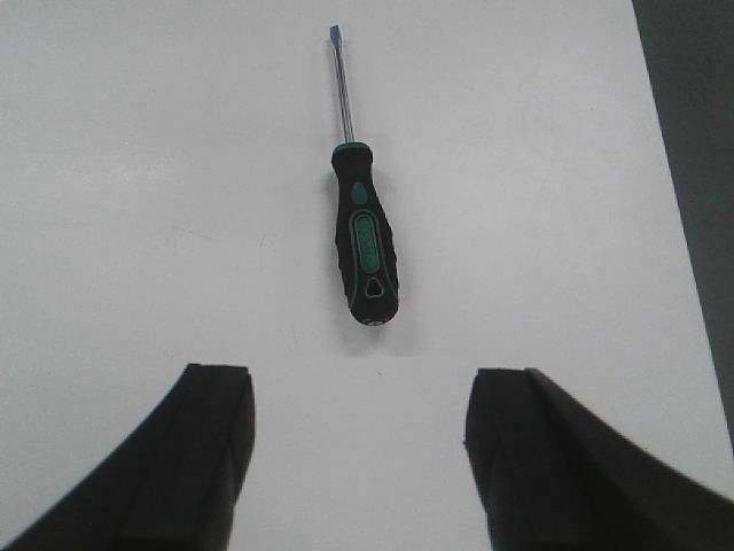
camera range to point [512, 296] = 31.8 cm.
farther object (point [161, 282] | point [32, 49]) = Point [32, 49].
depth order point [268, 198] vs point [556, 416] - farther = Point [268, 198].
